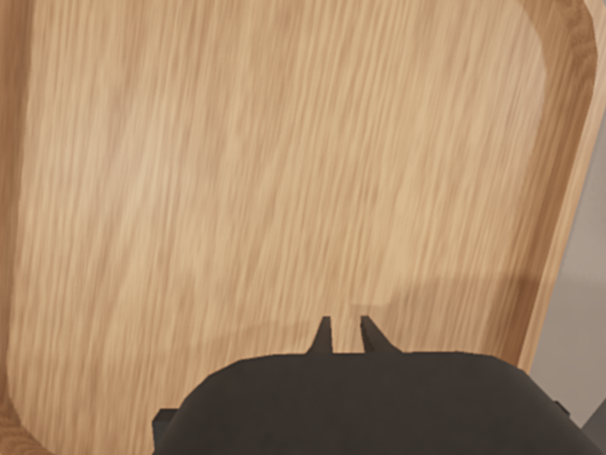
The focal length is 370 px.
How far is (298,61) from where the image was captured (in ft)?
0.569

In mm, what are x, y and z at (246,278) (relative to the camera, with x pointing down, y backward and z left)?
(26, -189, 28)

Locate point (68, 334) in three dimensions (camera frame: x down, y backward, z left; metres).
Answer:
(0.054, -0.194, 0.117)

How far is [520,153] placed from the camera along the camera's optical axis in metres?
0.178

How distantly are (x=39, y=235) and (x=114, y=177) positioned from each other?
0.151ft

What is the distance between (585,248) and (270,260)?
0.171 meters

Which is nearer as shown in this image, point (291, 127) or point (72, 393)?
point (291, 127)

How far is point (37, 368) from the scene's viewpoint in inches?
7.77

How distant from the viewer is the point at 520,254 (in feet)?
0.609

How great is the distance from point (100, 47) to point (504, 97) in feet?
0.631

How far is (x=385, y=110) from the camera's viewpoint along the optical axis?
17.6 cm

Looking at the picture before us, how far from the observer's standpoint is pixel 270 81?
0.574 ft

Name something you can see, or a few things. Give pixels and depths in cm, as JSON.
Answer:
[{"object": "tray", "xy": [253, 194], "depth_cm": 18.3}]

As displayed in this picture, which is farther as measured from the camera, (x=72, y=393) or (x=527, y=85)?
(x=72, y=393)

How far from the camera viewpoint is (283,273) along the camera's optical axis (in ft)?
0.619

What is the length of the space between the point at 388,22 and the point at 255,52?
64mm

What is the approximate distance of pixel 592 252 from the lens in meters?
0.188
